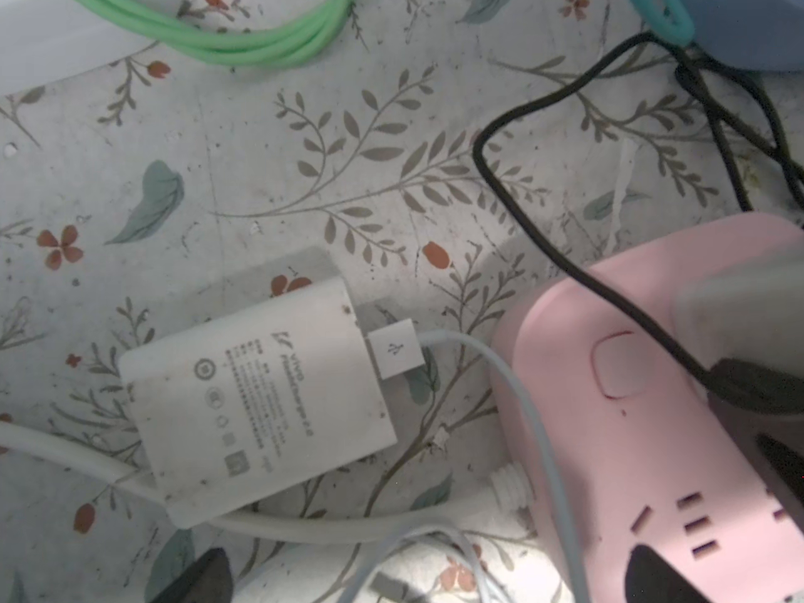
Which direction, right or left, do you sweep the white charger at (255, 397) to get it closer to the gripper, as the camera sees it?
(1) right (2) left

1

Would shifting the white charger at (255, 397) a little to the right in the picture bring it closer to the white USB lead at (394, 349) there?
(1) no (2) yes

2

